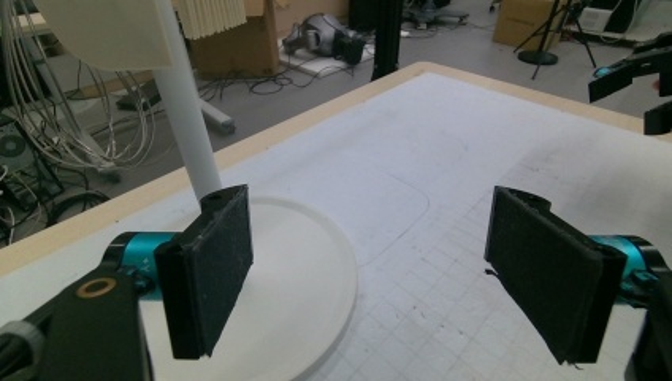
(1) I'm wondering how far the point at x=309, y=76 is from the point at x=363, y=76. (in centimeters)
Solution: Roughly 36.1 centimeters.
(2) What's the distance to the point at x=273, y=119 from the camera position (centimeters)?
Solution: It's about 186.3 centimeters away.
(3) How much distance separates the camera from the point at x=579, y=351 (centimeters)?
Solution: That's 6.7 centimeters.
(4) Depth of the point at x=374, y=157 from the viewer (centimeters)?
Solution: About 45.2 centimeters from the camera.
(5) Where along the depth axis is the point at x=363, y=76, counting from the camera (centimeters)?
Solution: The depth is 229.6 centimeters.
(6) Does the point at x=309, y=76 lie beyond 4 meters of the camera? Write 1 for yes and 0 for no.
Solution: 0
